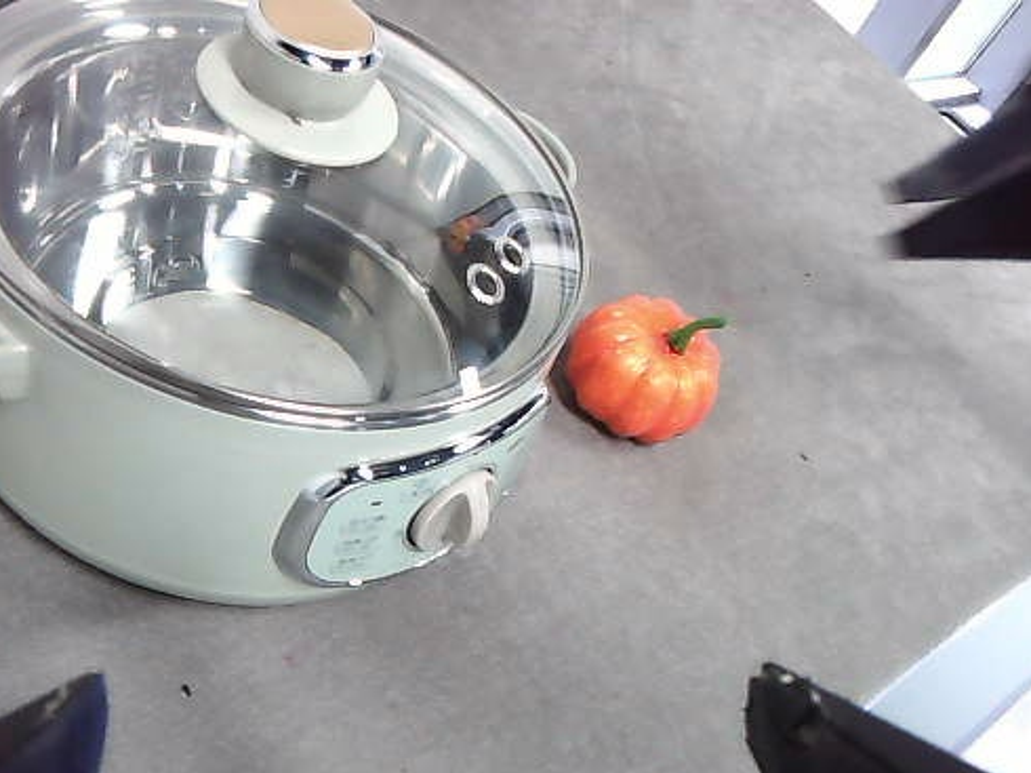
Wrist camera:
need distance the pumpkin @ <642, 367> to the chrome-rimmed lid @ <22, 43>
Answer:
321mm.
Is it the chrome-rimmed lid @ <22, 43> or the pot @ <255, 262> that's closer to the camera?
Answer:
The chrome-rimmed lid.
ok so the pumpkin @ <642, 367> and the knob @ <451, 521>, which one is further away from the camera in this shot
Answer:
The pumpkin.
